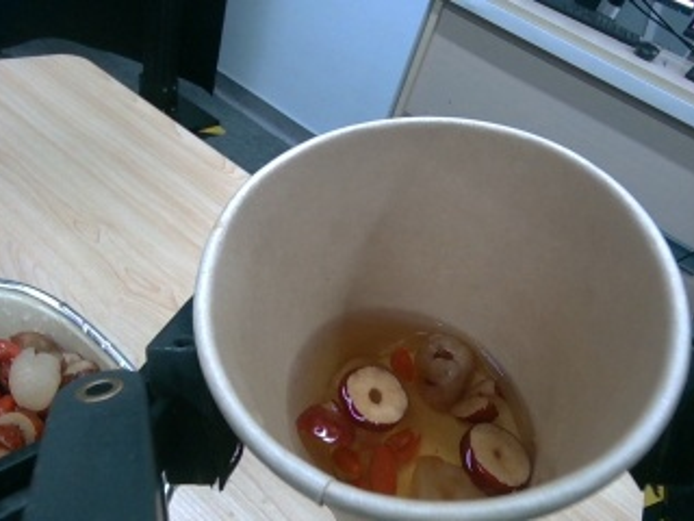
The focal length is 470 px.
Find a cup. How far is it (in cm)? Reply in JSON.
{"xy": [441, 218], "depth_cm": 11.8}
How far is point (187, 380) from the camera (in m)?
0.072
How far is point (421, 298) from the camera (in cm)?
14.1
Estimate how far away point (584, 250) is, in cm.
9.0
